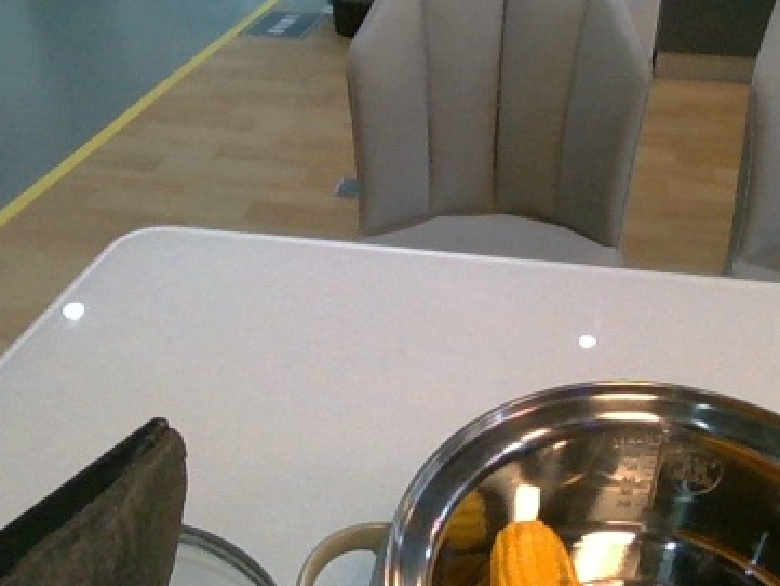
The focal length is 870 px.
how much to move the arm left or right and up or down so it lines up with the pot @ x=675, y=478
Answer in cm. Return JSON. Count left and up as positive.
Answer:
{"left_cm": -10, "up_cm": -23}
